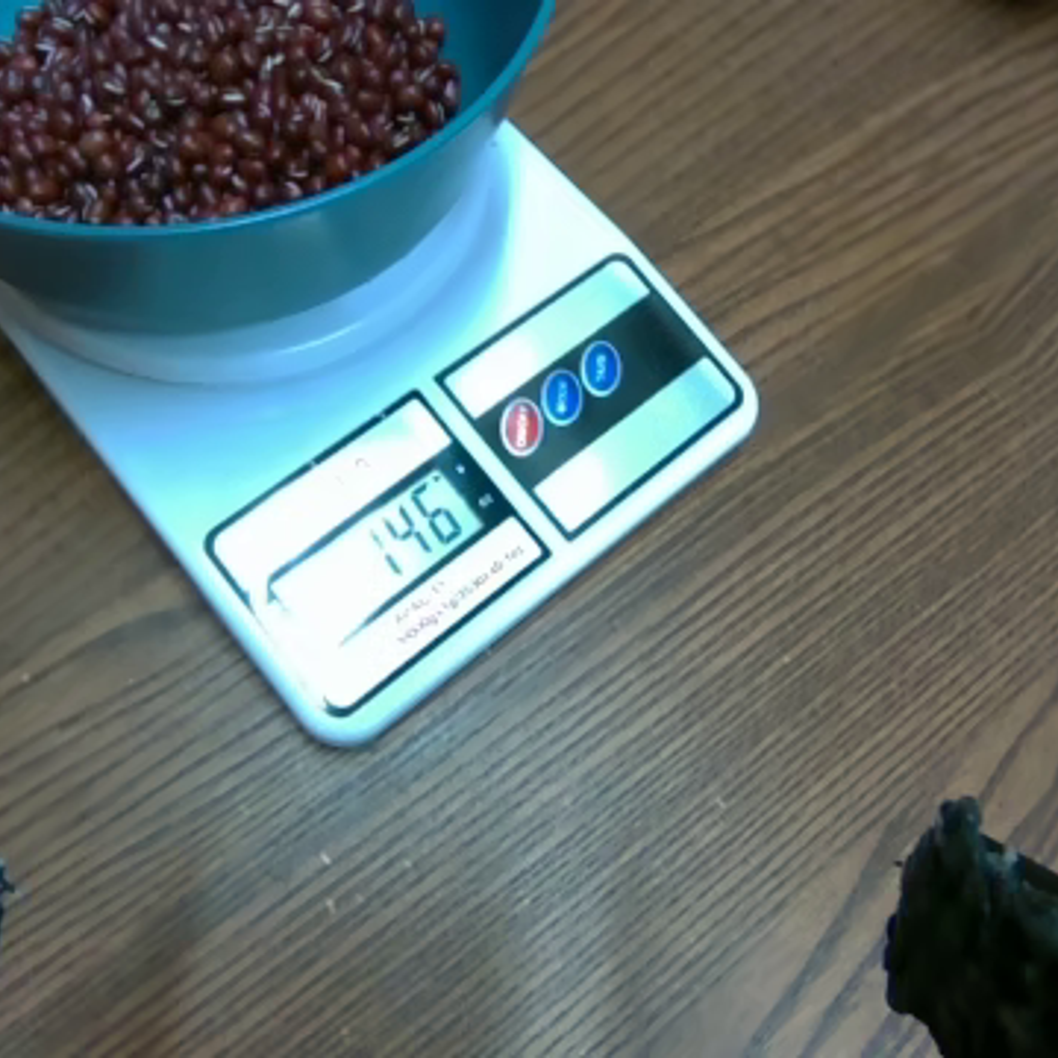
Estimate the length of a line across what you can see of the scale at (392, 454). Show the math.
True size ≈ 15.0 cm
Edge pixels: (151, 522), (581, 194)
Size in pixels = sqrt((581 - 151)^2 + (522 - 194)^2) = 541 px
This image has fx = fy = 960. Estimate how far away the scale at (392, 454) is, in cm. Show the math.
Distance from the camera = focal length * true size / size in pixels = 960 * 15.0 / 541 = 26.6 cm
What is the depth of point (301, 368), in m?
0.239
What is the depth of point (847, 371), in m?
0.285
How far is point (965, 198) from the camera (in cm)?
31.2
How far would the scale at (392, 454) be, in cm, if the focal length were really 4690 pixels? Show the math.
Distance from the camera = focal length * true size / size in pixels = 4690 * 15.0 / 541 = 130.0 cm
